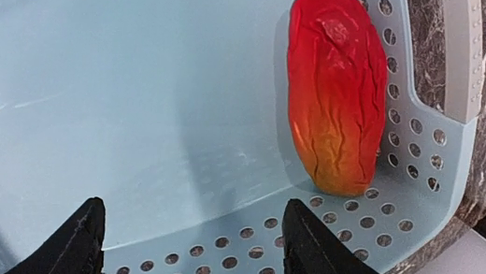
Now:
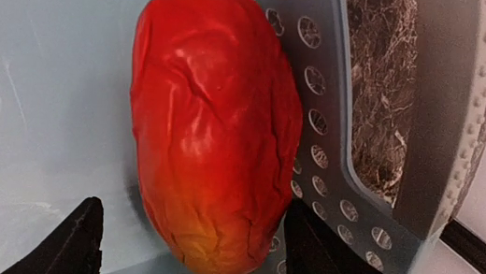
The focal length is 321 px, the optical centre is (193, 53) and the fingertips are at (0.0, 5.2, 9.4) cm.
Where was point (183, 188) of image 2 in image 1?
[322, 98]
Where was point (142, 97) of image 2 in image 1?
[298, 48]
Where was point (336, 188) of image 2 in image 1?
[406, 112]
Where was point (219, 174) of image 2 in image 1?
[342, 87]
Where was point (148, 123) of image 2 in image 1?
[301, 63]
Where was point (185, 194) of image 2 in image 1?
[323, 102]
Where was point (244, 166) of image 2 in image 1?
[356, 84]
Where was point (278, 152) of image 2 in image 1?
[374, 80]
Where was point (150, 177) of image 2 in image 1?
[300, 99]
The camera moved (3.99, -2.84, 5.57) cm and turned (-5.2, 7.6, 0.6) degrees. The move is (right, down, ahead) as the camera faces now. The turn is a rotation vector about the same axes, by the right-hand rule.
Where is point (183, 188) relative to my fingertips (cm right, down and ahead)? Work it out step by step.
Match in image 1: (322, 98)
Lens distortion: small
Without the rotation = (322, 98) rotated by (5.2, -7.6, -0.6) degrees = (274, 66)
Parallax in y = 66 − 188 = -122 px
Pixels from centre = 66 − 53 = 13 px
Depth = (focal length × move down − pixels from centre × move ahead) ÷ parallax = (321 × (-2.84) − 13 × 5.57) ÷ (-122) = (-911.64 − 72.41) ÷ (-122) = -984.05 ÷ (-122) = 8.1 cm
Right of the camera ≈ -0.3 cm
Down from the camera ≈ 3.6 cm
From the fingertips = (right, down, depth) − fingertips = (-0.3, 3.6, 8.1) − (0.0, 5.2, 9.4) = (-0.3, -1.6, -1.3) cm
Would the fingertips close on that exact spot? no
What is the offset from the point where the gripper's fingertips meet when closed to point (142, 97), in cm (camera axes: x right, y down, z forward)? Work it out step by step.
Match in image 1: (298, 48)
Lens distortion: small
Without the rotation = (298, 48) rotated by (5.2, -7.6, -0.6) degrees = (253, 19)
Parallax in x = 253 − 142 = 111 px
Pixels from centre = 253 − 193 = 60 px
Depth = (focal length × move right − pixels from centre × move ahead) ÷ parallax = (321 × 3.99 − 60 × 5.57) ÷ 111 = (1280.79 − 334.2) ÷ 111 = 946.59 ÷ 111 = 8.5 cm
Right of the camera = (x − centre x) × depth ÷ focal length = (142 − 193) × 8.5 ÷ 321 = -1.4 cm
Down from the camera = (y − centre y) × depth ÷ focal length = (97 − 53) × 8.5 ÷ 321 = 1.2 cm
From the fingertips = (right, down, depth) − fingertips = (-1.4, 1.2, 8.5) − (0.0, 5.2, 9.4) = (-1.4, -4.0, -0.9) cm
Would the fingertips close on that exact spot? no
